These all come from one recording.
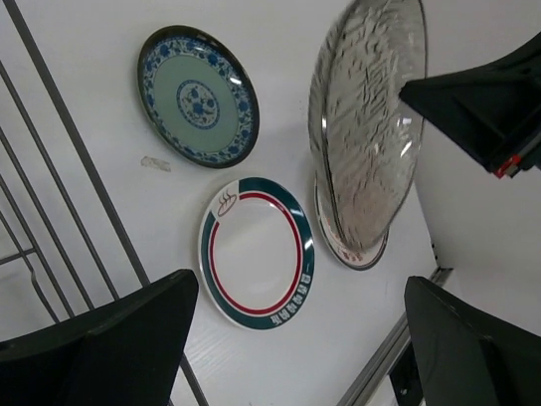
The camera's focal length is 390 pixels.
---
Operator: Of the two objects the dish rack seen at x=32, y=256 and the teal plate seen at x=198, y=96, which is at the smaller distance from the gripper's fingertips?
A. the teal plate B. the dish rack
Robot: B
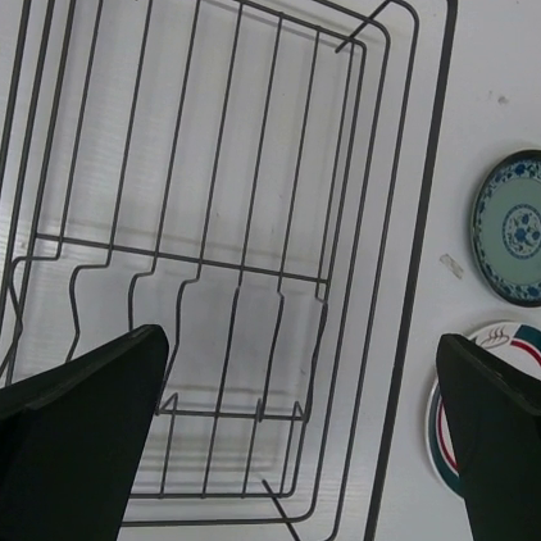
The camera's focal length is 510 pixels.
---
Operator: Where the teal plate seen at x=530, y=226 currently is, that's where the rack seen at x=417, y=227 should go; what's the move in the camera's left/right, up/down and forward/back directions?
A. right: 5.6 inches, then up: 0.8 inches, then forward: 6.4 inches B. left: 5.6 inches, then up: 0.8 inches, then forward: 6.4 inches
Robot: A
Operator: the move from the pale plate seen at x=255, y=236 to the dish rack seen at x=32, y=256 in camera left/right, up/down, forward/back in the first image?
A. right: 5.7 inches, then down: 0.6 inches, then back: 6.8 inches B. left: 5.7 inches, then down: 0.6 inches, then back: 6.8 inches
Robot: B
